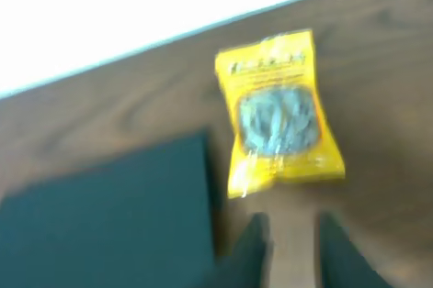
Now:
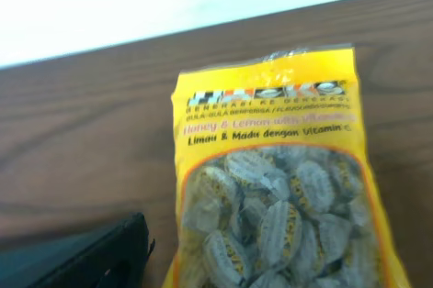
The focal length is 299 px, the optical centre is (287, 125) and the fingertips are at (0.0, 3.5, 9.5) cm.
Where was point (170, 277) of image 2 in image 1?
[236, 146]
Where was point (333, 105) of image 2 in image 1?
[299, 65]
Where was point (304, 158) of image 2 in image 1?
[286, 90]
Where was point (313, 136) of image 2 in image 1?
[290, 80]
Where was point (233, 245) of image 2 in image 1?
[258, 131]
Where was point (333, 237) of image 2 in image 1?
[300, 122]
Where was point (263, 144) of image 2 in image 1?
[266, 86]
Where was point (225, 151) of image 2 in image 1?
[249, 91]
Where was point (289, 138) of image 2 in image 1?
[278, 82]
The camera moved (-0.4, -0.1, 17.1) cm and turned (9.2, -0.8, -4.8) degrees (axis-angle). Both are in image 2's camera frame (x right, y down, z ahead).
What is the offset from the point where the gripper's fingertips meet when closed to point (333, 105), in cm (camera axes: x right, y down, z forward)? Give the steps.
Same point in image 1: (299, 65)
Lens distortion: small
With the camera's turn undone = (299, 65) rotated by (-9.2, 0.8, 4.8) degrees = (306, 115)
Shift in x = 306 − 333 = -27 px
Pixels from centre = 306 − 287 = 19 px
Depth = (focal length × move right − pixels from centre × move ahead) / shift = (299 × (-0.4) − 19 × 17.1) / (-27) = (-119.6 − 324.9) / (-27) = -444.5 / (-27) = 16.5 cm
Right of the camera = (x − centre x) × depth / focal length = (333 − 287) × 16.5 / 299 = 2.5 cm
Down from the camera = (y − centre y) × depth / focal length = (105 − 125) × 16.5 / 299 = -1.1 cm
Offset = (right, down, depth) − fingertips = (2.5, -1.1, 16.5) − (0.0, 3.5, 9.5) = (2.5, -4.6, 7.0) cm
If I closed now, would that point be between the fingertips? no
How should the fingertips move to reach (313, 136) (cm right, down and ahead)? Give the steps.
Same point in image 1: (290, 80)
Lens distortion: small
With the camera's turn undone = (290, 80) rotated by (-9.2, 0.8, 4.8) degrees = (296, 129)
Shift in x = 296 − 313 = -17 px
Pixels from centre = 296 − 287 = 9 px
Depth = (focal length × move right − pixels from centre × move ahead) / shift = (299 × (-0.4) − 9 × 17.1) / (-17) = (-119.6 − 153.9) / (-17) = -273.5 / (-17) = 16.1 cm
Right of the camera = (x − centre x) × depth / focal length = (313 − 287) × 16.1 / 299 = 1.4 cm
Down from the camera = (y − centre y) × depth / focal length = (136 − 125) × 16.1 / 299 = 0.6 cm
Offset = (right, down, depth) − fingertips = (1.4, 0.6, 16.1) − (0.0, 3.5, 9.5) = (1.4, -2.9, 6.6) cm
If I closed now, would that point be between the fingertips? no
